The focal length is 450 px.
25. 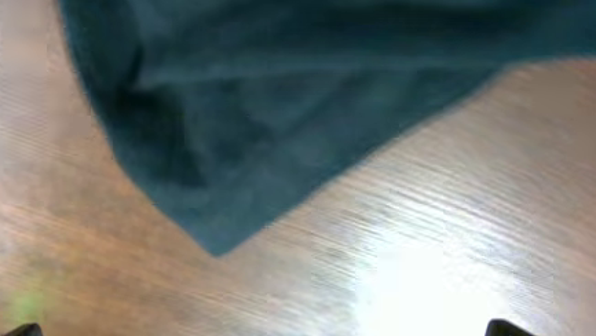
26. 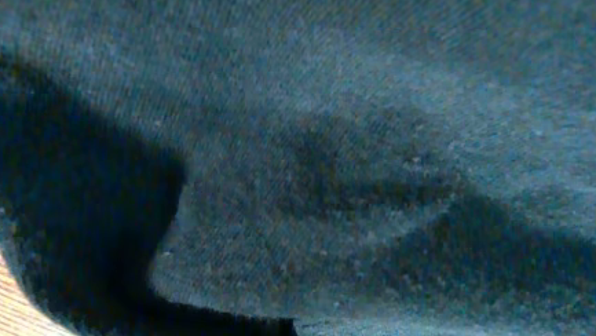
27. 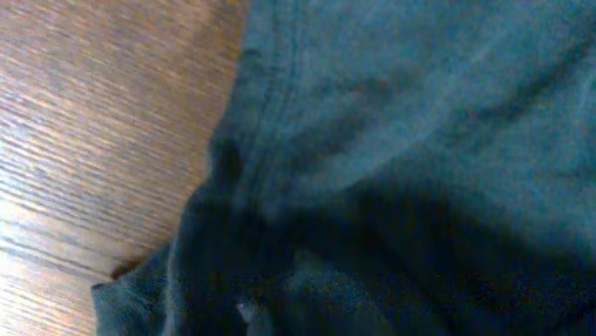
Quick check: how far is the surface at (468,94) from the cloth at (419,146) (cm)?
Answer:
2.2 cm
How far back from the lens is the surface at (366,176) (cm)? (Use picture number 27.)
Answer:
15.2 cm
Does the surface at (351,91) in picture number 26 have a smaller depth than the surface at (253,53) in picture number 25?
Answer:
yep
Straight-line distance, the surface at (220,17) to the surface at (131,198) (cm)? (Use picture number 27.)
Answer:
6.7 cm
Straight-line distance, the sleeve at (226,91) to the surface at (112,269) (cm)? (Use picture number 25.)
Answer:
8.8 cm
